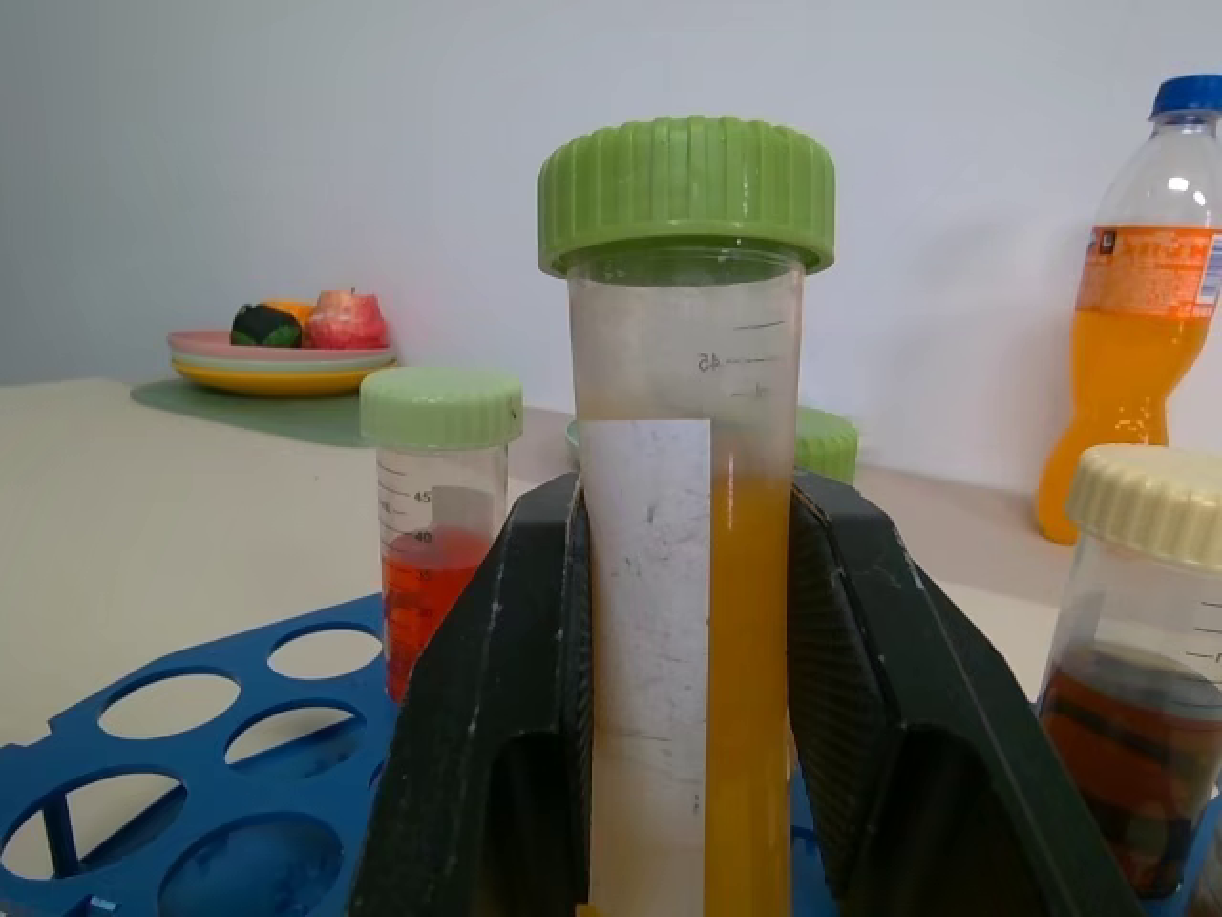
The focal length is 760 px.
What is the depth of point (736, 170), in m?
0.07
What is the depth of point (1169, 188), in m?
0.37
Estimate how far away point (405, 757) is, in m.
0.06
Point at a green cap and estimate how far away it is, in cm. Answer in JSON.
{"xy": [413, 405], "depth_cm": 14.9}
